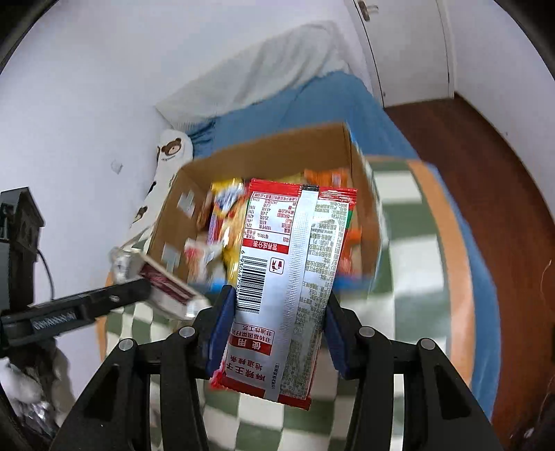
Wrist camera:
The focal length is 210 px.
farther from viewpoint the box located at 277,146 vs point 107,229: Point 107,229.
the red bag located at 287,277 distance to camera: 11 centimeters.
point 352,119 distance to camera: 88 centimeters.
